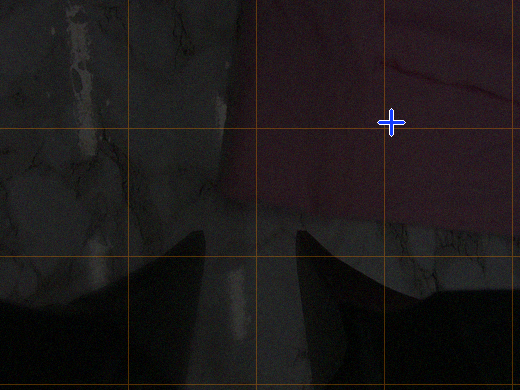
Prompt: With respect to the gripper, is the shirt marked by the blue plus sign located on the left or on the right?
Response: right

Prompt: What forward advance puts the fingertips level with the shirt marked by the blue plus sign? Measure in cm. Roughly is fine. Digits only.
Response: 12

